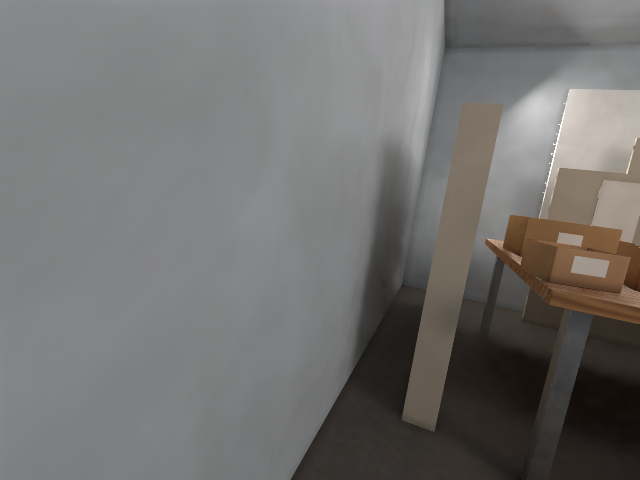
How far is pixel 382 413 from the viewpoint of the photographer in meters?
1.473

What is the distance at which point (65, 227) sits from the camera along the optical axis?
0.962ft

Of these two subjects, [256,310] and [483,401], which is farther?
[483,401]

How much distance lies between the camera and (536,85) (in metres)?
3.161

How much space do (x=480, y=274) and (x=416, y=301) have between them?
33.43 inches

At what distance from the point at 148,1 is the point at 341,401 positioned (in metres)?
1.572

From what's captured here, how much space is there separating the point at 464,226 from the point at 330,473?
1020 millimetres

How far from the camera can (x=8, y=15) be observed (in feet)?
0.763

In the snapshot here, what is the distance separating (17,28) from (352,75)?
2.685ft

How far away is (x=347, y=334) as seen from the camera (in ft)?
4.914

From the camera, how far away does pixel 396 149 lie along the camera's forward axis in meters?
1.817

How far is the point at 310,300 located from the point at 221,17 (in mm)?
702

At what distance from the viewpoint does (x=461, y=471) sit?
3.964 ft

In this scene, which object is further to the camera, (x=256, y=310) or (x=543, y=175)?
(x=543, y=175)

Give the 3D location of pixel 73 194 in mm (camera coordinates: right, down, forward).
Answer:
(-223, -41, 295)

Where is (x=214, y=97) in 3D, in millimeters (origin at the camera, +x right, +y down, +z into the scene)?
(-141, -191, 437)

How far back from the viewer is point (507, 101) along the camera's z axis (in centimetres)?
325.9

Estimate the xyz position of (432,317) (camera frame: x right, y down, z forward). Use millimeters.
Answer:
(468, 323, 1357)

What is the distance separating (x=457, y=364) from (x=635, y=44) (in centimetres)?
326.1

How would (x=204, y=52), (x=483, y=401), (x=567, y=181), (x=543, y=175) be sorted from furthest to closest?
(x=543, y=175), (x=567, y=181), (x=483, y=401), (x=204, y=52)

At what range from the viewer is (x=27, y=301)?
276 mm

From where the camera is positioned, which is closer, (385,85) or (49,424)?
(49,424)

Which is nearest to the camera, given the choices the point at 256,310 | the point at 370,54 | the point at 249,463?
the point at 256,310
